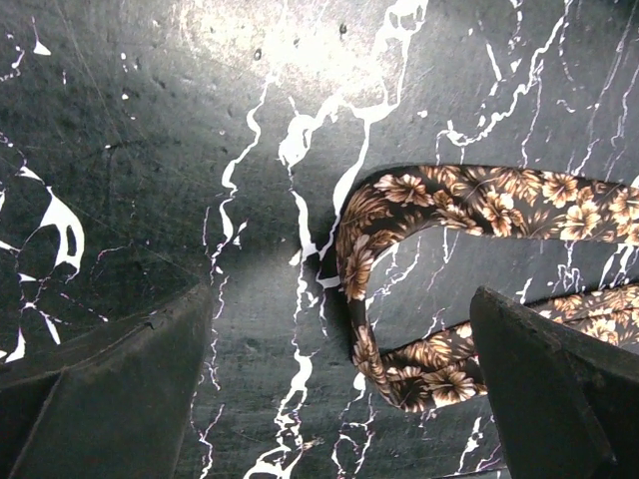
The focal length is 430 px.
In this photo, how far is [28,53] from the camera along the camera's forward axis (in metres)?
0.14

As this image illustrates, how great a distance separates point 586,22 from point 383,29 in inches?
4.31

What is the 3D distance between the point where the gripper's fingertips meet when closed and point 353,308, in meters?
0.03

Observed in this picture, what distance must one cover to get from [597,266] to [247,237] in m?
0.22

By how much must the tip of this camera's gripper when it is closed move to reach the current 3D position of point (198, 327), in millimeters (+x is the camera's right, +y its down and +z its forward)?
(-45, 8, -13)

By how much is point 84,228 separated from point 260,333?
8.1 cm

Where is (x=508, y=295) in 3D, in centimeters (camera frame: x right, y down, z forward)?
(10.8, 3.2, 23.8)

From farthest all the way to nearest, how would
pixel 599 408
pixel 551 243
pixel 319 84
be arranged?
pixel 551 243 → pixel 319 84 → pixel 599 408

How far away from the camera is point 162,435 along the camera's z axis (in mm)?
110

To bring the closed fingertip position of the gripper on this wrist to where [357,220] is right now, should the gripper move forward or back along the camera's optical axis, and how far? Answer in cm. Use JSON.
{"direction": "forward", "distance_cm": 2.4}

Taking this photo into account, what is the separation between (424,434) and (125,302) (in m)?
0.18

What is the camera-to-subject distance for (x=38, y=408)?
6.7 centimetres

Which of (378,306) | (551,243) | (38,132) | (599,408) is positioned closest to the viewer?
(599,408)

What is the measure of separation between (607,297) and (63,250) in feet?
0.96

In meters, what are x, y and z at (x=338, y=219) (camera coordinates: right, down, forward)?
(0.009, -0.009, 0.187)

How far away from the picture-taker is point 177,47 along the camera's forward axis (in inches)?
5.78

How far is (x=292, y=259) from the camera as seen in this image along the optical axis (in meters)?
0.19

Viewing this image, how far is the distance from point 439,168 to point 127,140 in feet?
0.41

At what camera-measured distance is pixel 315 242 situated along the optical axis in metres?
0.19

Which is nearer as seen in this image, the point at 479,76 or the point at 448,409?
the point at 479,76

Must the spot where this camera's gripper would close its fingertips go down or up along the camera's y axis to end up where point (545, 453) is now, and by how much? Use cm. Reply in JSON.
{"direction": "down", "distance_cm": 2.7}

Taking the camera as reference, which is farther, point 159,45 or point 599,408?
point 159,45

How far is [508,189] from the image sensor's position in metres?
0.21

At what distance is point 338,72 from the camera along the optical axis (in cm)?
16.7

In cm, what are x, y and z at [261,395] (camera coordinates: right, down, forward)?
(-2.7, 7.3, 20.2)

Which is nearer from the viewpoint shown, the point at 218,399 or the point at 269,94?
the point at 269,94

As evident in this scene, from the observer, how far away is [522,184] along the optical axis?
209mm
